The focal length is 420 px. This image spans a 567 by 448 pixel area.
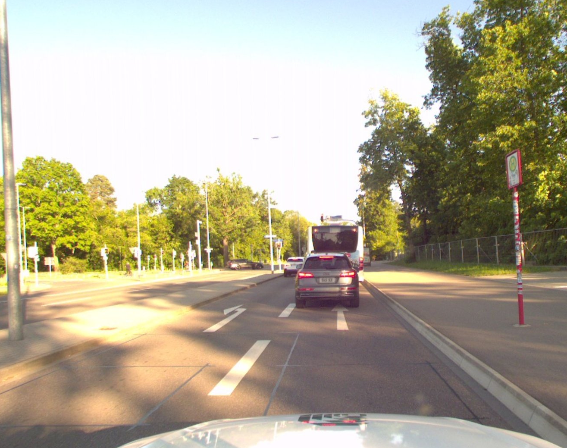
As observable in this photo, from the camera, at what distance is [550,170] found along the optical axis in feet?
77.8

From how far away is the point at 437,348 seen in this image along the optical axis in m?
6.52

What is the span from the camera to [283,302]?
45.2 ft

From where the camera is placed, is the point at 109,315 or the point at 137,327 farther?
the point at 109,315

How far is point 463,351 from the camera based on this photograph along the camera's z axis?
5.47 meters

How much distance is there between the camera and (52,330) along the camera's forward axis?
8.42 meters

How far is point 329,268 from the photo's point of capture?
1170 centimetres

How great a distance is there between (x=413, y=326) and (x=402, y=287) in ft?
25.1

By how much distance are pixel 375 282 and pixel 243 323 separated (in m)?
11.7

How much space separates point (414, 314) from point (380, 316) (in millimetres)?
1156

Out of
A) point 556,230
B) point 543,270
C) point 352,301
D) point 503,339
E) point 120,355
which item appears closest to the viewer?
point 503,339

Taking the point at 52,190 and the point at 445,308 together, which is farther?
the point at 52,190

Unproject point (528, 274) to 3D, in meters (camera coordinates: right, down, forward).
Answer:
(10.97, 2.23, 17.42)

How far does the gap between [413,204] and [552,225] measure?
33.0m

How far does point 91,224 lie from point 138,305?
77.5 meters

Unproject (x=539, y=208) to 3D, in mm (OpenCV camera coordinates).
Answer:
(14367, -864, 22065)

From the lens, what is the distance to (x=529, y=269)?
19295 millimetres

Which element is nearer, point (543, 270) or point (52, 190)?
point (543, 270)

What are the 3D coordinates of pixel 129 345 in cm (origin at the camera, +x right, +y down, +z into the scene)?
(-265, 213, 754)

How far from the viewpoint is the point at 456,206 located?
131 feet

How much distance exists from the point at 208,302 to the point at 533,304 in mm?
9893

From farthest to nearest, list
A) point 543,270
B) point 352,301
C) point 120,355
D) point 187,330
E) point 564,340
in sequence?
point 543,270, point 352,301, point 187,330, point 120,355, point 564,340

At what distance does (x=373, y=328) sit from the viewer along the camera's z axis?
8340 mm
